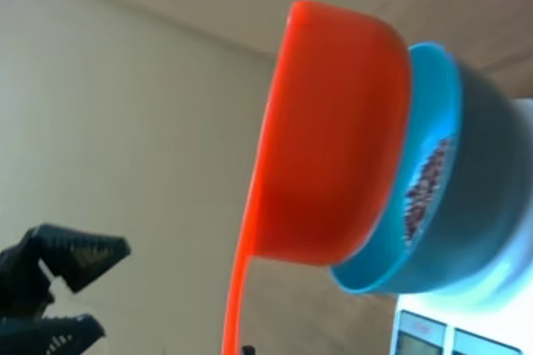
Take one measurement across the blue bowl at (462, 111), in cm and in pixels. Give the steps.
True size ≈ 12.8 cm
Edge pixels: (408, 292), (483, 80)
Apparent size = √((483 - 408)² + (292 - 80)²) = 225 px
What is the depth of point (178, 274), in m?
1.139
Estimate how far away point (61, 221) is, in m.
1.058
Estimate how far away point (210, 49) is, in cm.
103.1
